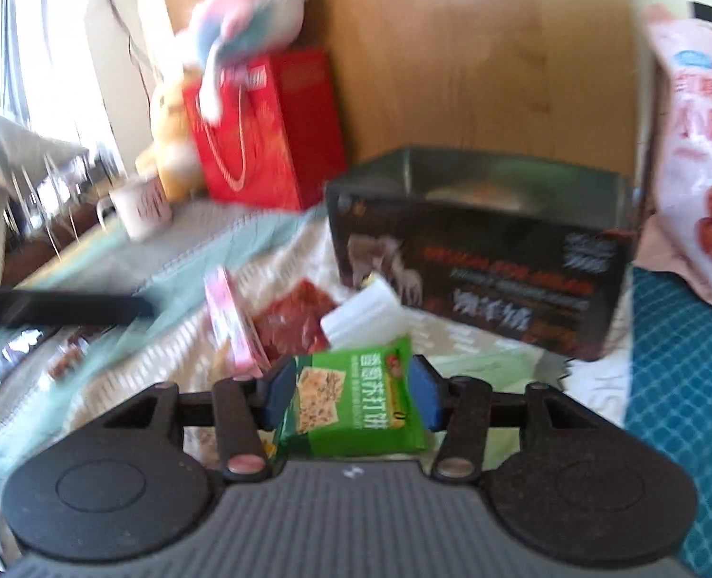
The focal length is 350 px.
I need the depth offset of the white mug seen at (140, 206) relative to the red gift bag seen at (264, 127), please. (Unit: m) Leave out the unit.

0.061

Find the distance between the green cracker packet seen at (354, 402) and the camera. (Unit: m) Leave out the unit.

0.159

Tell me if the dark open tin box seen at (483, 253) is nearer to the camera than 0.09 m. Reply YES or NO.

NO

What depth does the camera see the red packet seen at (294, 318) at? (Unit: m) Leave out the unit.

0.245

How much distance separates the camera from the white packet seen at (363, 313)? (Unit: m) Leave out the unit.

0.198

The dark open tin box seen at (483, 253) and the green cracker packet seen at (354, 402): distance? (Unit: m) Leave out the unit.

0.105

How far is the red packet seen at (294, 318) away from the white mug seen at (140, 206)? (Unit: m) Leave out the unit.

0.359

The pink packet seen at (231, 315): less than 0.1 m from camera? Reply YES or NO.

NO

